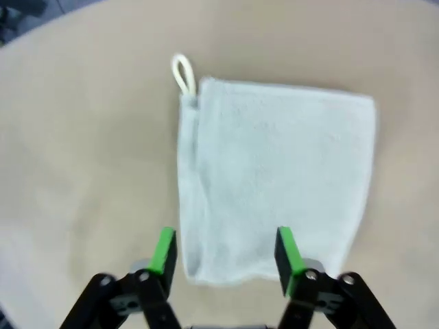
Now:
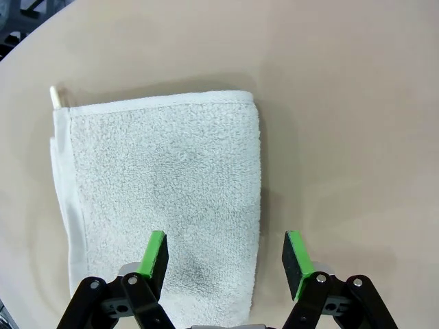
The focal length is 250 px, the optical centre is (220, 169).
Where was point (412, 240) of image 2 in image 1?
[431, 196]
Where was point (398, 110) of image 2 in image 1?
[429, 117]
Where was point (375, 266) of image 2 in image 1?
[412, 213]
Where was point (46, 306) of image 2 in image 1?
hidden
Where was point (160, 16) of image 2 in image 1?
[305, 24]
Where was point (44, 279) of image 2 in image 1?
[91, 270]
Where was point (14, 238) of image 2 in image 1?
[51, 225]
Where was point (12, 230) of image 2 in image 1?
[49, 216]
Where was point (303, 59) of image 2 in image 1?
[390, 81]
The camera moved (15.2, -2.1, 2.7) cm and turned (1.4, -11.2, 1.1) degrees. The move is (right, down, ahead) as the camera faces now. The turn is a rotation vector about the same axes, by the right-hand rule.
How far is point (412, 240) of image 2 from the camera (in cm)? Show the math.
In image 1: (431, 196)
Lens distortion: too large to triangulate
Depth ≈ 14.1 cm
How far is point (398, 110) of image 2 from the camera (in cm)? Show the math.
In image 1: (429, 117)
Lens distortion: too large to triangulate
Depth ≈ 12.5 cm
